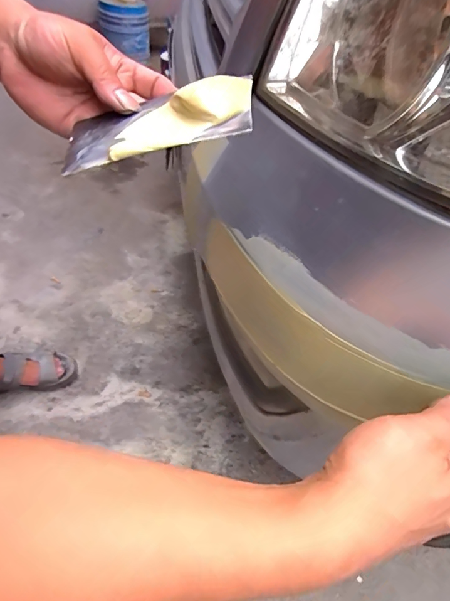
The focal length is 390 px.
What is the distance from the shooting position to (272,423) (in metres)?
0.47

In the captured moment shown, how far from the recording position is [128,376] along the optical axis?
103.0 centimetres

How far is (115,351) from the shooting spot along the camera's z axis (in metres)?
1.10

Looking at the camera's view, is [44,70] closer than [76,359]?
Yes

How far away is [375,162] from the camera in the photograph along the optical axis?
0.26 meters

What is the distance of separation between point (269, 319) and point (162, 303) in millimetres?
911

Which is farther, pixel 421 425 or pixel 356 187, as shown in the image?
pixel 356 187

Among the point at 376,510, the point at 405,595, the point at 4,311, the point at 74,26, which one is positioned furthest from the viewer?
the point at 4,311

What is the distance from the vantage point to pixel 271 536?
0.18 m

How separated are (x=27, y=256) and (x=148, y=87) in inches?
48.36

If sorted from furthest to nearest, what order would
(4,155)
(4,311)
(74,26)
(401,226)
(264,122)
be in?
1. (4,155)
2. (4,311)
3. (264,122)
4. (74,26)
5. (401,226)

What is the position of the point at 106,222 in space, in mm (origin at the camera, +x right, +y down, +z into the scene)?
(-448, -294, 1467)

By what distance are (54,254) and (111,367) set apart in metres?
0.54

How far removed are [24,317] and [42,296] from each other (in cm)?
9.7

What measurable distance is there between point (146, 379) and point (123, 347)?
137mm

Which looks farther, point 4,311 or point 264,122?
point 4,311

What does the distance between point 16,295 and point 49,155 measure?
0.74m

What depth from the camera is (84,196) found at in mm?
1556

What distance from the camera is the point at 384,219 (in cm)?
24.4

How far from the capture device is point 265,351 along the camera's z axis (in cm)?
36.6

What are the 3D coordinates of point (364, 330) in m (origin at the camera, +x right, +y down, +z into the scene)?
(0.095, 0.020, 0.265)

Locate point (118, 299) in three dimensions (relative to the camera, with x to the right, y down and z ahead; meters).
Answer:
(-0.339, -0.003, 1.236)

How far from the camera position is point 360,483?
0.616 ft
